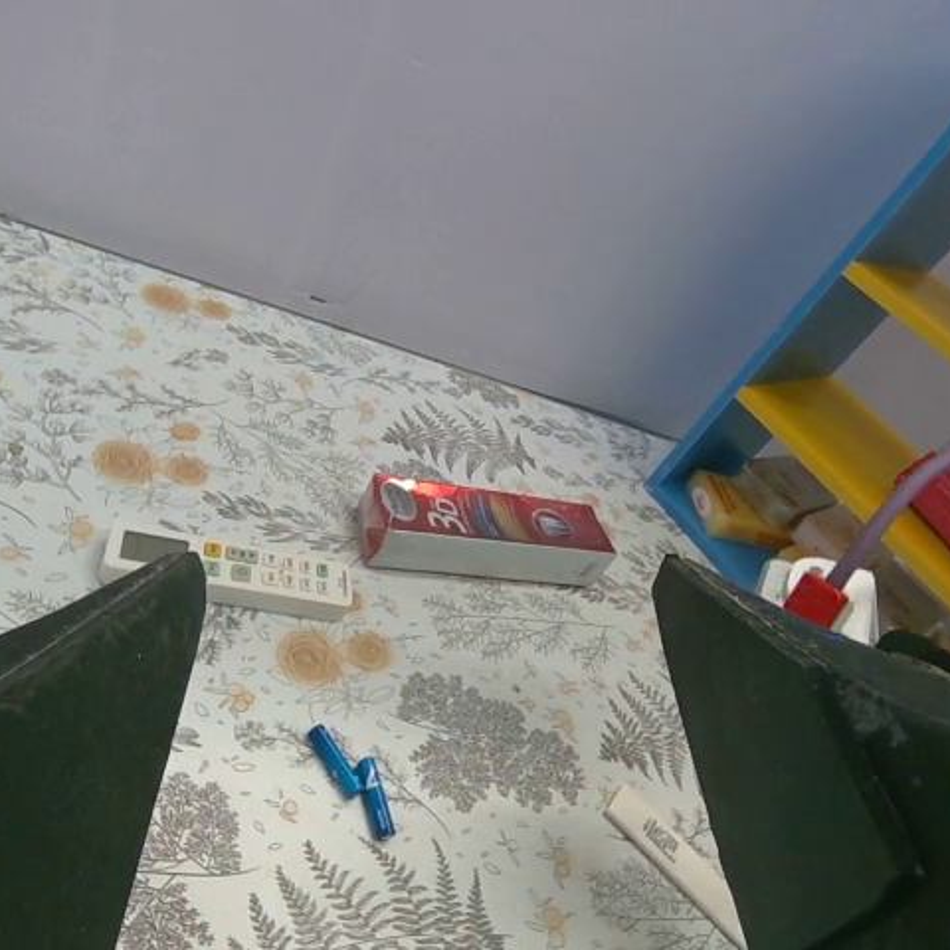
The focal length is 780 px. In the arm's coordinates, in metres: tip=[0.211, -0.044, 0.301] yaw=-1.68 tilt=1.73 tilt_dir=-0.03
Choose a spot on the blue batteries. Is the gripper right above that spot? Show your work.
Blue batteries: pixel (377, 800)
Where the gripper would land: below the picture
Error right in the picture: about 0.098 m
Error up in the picture: about 0.106 m
Picture right, in the arm's axes = (cos(yaw), sin(yaw)) = (cos(-1.68), sin(-1.68)) = (-0.109, -0.994)
Picture up, in the arm's axes = (-sin(yaw), cos(yaw)) = (0.994, -0.109)
Move = error right * picture right + error up * picture up = 0.098 * (-0.109, -0.994) + 0.106 * (0.994, -0.109) = (0.095, -0.109) m
New position = tip + move = (0.211, -0.044) + (0.095, -0.109) = (0.306, -0.153) m
Distance to move = sqrt(0.095^2 + (-0.109)^2) = 0.145 m
Lined up (within 0.02 m)? 0.145 >= 0.02, so no
